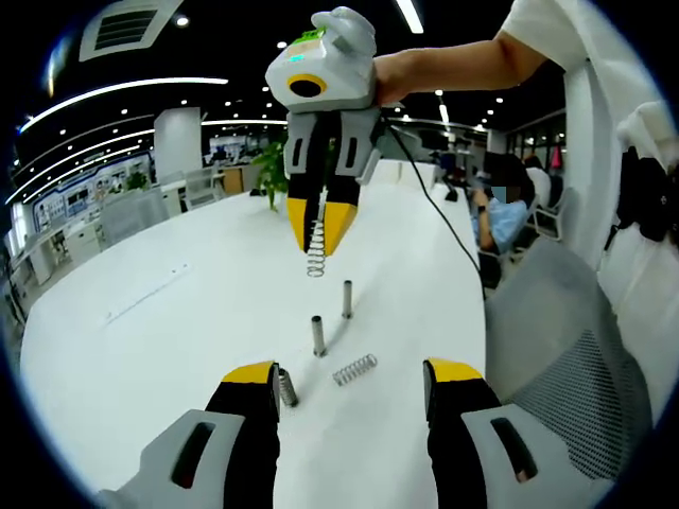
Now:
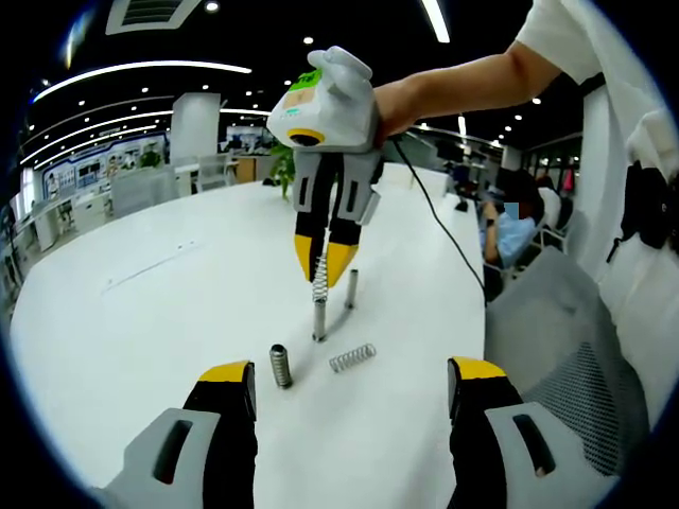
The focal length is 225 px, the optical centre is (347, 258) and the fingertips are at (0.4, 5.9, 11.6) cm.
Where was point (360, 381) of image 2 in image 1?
[365, 391]
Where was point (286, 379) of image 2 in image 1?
[292, 398]
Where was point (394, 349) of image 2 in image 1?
[395, 356]
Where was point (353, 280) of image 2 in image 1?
[348, 291]
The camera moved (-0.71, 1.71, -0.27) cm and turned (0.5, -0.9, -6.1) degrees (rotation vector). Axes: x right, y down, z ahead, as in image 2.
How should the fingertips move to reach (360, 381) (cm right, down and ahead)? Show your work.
Match in image 1: (365, 391)
Lens distortion: too large to triangulate
Depth by eye ≈ 21.6 cm
Right of the camera ≈ 1.4 cm
Down from the camera ≈ 13.2 cm
Offset = (right, down, depth) - fingertips = (1.4, 13.2, 21.6) - (0.4, 5.9, 11.6) = (1.0, 7.3, 10.0) cm
Between the fingers? no
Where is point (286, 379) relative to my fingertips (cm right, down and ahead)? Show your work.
Match in image 1: (292, 398)
Lens distortion: too large to triangulate
Depth by eye ≈ 19.2 cm
Right of the camera ≈ -5.9 cm
Down from the camera ≈ 11.8 cm
Offset = (right, down, depth) - fingertips = (-5.9, 11.8, 19.2) - (0.4, 5.9, 11.6) = (-6.3, 5.9, 7.6) cm
Between the fingers? no
